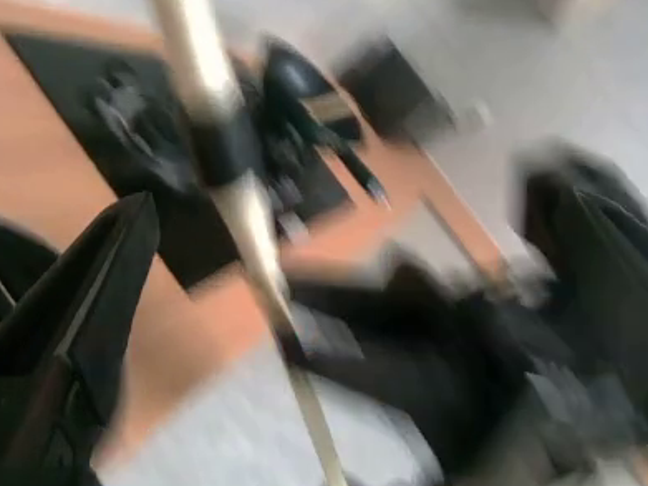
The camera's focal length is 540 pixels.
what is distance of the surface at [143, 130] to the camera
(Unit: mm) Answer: roughly 788mm
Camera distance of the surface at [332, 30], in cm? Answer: roughly 148cm
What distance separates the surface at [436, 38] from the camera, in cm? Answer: roughly 185cm
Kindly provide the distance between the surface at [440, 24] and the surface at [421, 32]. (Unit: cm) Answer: roughly 7cm
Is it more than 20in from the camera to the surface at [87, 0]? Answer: yes
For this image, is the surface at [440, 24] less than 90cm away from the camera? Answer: no
